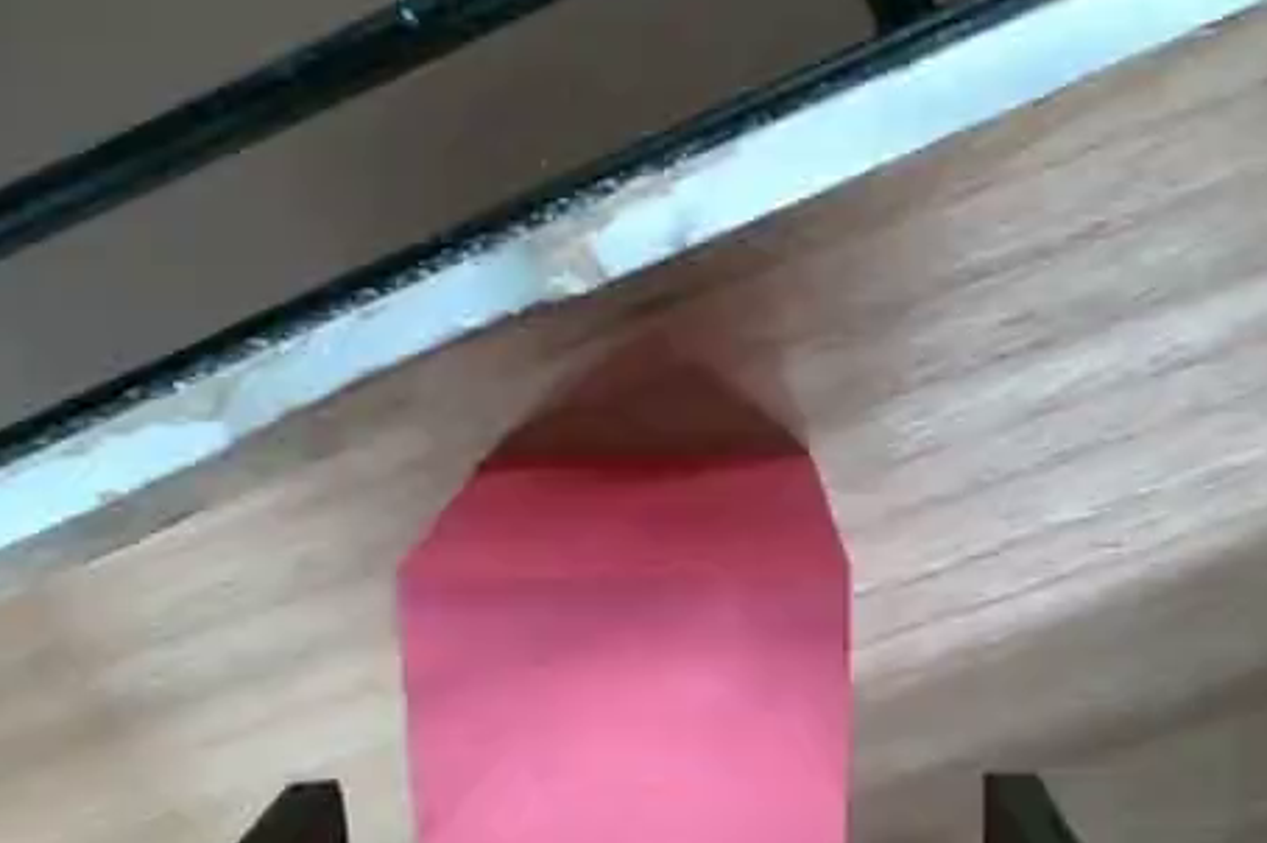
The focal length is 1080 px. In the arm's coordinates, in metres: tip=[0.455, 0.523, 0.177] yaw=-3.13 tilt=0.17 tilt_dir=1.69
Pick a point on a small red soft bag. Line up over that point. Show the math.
Small red soft bag: pixel (632, 710)
Going straight down, the gripper lands at: (675, 782)
Error right in the picture ≈ -0.006 m
Error up in the picture ≈ 0.019 m
Picture right, in the arm's axes = (cos(yaw), sin(yaw)) = (cos(-3.13), sin(-3.13)) = (-1.000, -0.012)
Picture up, in the arm's axes = (-sin(yaw), cos(yaw)) = (0.012, -1.000)
Move = error right · picture right + error up · picture up = -0.006 · (-1.000, -0.012) + 0.019 · (0.012, -1.000) = (0.006, -0.019) m
Target = tip + move = (0.455, 0.523) + (0.006, -0.019) = (0.461, 0.504) m
Length of the move = √(0.006² + (-0.019)²) = 0.01992 m
Lined up before the move (within 0.02 m)? 0.01992 < 0.02, so yes
